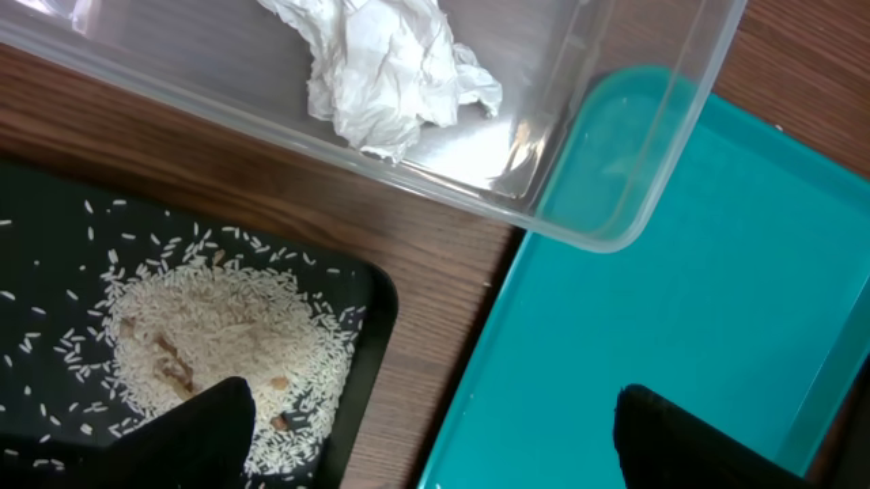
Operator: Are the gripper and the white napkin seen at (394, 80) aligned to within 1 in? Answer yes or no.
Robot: No
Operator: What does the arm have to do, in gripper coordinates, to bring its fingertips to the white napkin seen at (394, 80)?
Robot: 0.8 in to the left, 2.0 in up, 6.1 in forward
